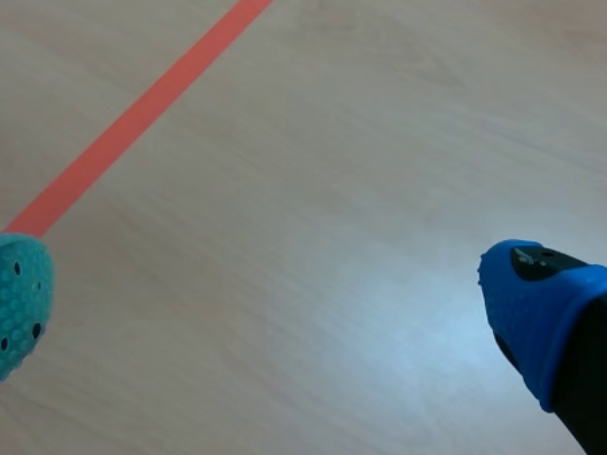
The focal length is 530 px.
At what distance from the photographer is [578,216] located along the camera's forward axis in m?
0.34

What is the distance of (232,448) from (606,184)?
29.9 centimetres

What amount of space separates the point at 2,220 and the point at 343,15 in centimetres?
27.7

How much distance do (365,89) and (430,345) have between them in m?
0.19

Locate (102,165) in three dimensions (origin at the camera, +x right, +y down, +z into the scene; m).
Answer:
(-0.124, -0.038, 0.329)

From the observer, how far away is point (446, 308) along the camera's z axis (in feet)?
1.01

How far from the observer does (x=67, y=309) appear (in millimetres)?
288

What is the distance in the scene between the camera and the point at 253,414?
27.2cm

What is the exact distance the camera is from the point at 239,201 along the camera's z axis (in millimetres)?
326

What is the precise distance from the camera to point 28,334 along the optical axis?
0.10 m

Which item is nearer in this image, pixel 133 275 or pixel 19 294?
pixel 19 294

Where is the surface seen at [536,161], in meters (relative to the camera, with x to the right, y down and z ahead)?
(0.162, -0.046, 0.361)

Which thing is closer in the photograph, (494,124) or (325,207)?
(325,207)

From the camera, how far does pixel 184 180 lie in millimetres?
330

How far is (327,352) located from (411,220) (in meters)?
0.10

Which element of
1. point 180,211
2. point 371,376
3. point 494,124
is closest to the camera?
point 371,376

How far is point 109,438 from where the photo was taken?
0.26m

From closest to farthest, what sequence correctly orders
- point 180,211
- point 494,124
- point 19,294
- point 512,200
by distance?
point 19,294 → point 180,211 → point 512,200 → point 494,124

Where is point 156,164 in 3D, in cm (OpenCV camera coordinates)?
(-9.2, -3.9, 33.3)

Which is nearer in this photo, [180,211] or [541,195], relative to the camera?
[180,211]

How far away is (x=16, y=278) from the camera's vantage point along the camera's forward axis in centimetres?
9.7

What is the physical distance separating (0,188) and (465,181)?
0.29m

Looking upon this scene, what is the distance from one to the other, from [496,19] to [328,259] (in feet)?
0.84
